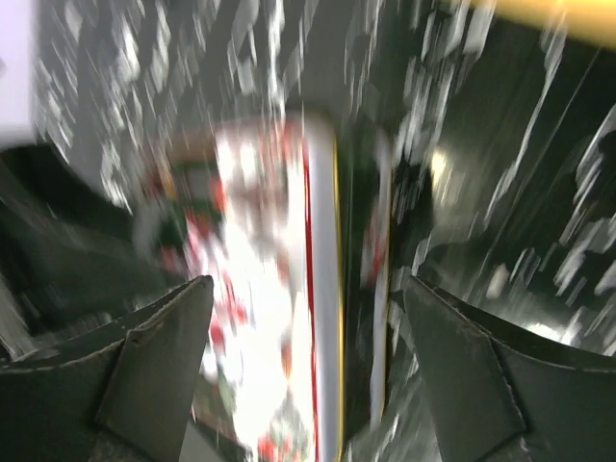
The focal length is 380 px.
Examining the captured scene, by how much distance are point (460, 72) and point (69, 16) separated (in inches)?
17.63

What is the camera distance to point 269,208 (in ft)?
0.549

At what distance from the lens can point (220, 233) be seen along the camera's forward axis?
0.195m

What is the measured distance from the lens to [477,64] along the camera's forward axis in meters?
0.174

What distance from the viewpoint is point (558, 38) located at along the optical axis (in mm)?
154

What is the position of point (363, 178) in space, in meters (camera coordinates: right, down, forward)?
(0.030, -0.033, 0.217)

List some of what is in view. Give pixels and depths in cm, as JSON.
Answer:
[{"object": "tin", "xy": [279, 289], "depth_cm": 17.1}]

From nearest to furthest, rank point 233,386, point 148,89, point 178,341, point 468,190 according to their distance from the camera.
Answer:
point 178,341 < point 468,190 < point 233,386 < point 148,89

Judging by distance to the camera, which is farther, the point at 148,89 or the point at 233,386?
the point at 148,89

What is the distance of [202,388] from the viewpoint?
0.229 metres

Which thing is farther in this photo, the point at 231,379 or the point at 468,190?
the point at 231,379

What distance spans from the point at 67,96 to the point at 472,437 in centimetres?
52.8

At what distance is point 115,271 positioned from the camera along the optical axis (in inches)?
7.96

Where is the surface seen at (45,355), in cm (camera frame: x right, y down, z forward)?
(-5.3, 2.4, 7.4)

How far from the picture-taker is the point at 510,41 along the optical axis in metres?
0.165

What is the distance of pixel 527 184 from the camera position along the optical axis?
167mm

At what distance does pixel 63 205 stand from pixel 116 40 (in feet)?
0.648

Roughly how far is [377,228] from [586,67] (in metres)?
0.112
